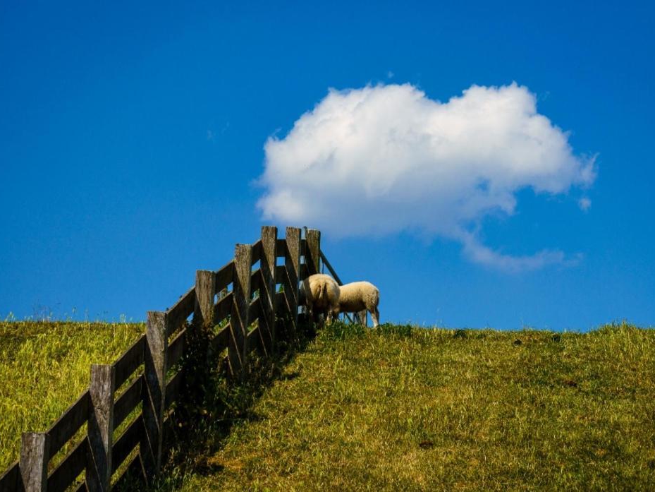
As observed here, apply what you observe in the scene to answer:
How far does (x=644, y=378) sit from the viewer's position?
596 inches

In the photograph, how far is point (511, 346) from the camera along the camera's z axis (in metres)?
16.8

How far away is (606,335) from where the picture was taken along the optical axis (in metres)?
17.5

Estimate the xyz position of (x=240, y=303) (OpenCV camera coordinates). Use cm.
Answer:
(-161, 107, 1453)

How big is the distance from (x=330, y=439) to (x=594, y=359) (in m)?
6.65

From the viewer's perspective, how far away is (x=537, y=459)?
11617mm

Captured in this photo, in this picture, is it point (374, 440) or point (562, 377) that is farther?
point (562, 377)

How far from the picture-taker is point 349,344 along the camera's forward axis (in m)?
16.6

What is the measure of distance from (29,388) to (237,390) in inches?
191

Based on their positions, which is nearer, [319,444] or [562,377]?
[319,444]

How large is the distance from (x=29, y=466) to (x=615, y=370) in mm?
11228

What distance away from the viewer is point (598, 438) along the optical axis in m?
12.4

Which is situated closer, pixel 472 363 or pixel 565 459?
pixel 565 459

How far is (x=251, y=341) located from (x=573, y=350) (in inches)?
270

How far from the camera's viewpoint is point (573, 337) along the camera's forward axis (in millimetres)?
17467

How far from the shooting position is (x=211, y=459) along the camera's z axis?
38.8ft

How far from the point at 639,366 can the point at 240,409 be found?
8.15m

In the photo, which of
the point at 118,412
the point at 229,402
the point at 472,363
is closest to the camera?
the point at 118,412

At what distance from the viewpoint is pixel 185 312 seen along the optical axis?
40.6 ft

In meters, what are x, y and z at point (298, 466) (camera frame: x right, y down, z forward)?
(-0.42, 3.24, 11.48)

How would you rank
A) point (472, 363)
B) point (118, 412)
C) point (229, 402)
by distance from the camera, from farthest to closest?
point (472, 363), point (229, 402), point (118, 412)

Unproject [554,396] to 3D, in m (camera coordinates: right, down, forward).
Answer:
(4.12, 2.73, 14.10)

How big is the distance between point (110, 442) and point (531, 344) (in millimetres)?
9987
